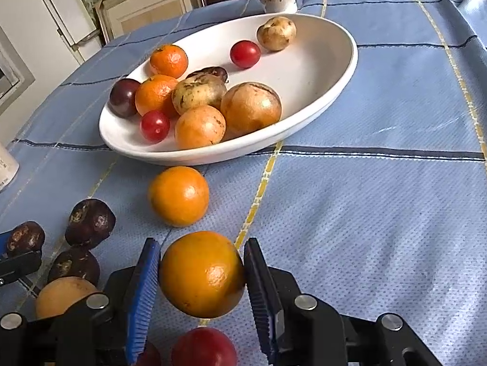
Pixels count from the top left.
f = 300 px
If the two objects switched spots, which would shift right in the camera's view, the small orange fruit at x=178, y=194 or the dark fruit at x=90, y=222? The dark fruit.
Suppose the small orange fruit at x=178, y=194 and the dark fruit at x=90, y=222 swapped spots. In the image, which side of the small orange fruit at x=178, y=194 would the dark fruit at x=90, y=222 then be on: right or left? Right.
